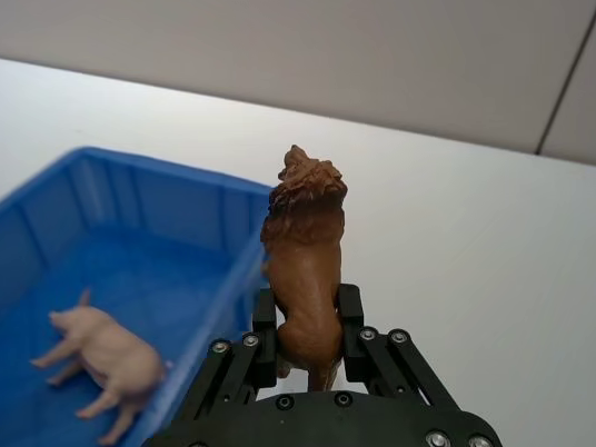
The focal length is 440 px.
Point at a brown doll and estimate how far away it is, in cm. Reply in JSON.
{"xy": [301, 232], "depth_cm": 16.8}
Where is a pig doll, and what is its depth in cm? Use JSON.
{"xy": [119, 360], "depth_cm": 24.3}
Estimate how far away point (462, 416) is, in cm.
10.5
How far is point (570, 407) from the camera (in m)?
0.263
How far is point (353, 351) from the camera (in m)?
0.145
